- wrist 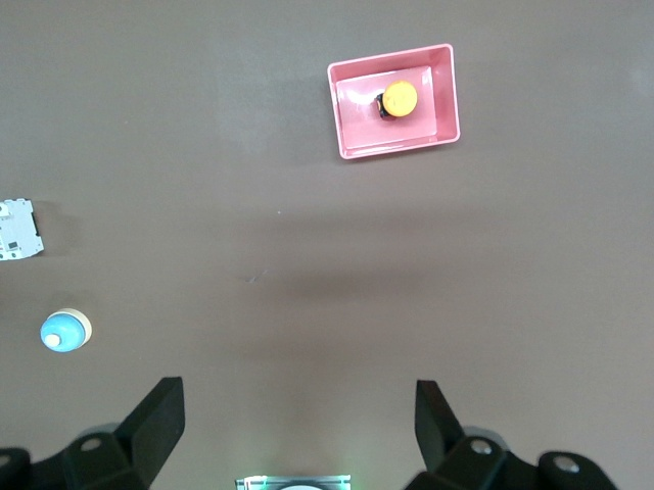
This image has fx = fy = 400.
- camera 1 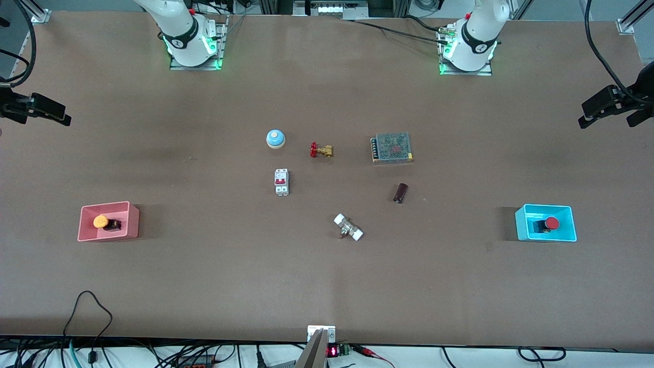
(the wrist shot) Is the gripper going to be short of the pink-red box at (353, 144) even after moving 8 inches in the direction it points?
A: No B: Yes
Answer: B
